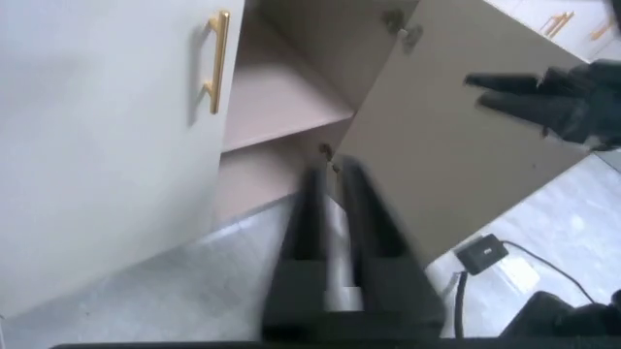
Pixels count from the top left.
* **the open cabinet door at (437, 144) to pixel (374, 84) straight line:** 19.8 centimetres
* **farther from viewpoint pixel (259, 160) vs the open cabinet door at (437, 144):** pixel (259, 160)
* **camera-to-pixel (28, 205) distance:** 39.2 centimetres
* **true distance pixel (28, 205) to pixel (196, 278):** 47.8 centimetres
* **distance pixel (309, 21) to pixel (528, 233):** 133.8 centimetres
